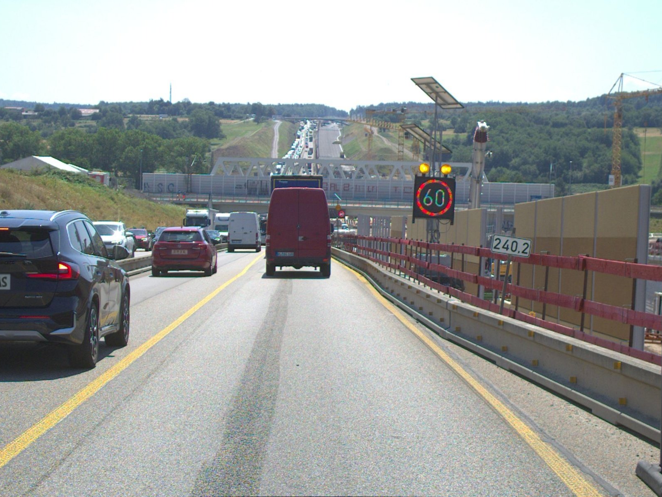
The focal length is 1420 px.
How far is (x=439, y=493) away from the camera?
26.8 ft

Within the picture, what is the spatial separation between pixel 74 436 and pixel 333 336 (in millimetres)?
9378

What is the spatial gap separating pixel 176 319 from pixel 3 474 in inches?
534

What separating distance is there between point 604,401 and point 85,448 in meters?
4.34

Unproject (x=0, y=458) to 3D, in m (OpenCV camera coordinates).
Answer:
(-2.10, 1.32, 8.98)

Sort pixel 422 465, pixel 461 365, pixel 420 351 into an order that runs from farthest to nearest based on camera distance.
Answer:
pixel 420 351, pixel 461 365, pixel 422 465

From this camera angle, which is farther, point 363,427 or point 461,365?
point 461,365

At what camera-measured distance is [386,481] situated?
8412 mm

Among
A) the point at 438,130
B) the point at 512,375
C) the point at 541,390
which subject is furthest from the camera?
the point at 438,130

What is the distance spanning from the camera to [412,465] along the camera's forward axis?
9.05 metres

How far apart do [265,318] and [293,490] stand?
47.6ft

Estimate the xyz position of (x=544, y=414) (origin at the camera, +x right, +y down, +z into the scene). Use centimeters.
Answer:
(172, 133, 1148)

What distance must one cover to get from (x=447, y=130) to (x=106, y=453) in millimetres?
38592

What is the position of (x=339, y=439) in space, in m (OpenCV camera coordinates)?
(0.06, 1.35, 10.12)

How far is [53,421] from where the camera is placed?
10929mm

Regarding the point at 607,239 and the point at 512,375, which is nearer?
the point at 512,375

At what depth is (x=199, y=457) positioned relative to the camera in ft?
30.5

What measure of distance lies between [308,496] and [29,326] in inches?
229

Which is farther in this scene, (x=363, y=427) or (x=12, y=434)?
(x=363, y=427)

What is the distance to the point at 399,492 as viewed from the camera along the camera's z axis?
813cm

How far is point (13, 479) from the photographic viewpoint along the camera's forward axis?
8.43m

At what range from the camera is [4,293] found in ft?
43.1

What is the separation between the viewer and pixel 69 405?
1162 centimetres
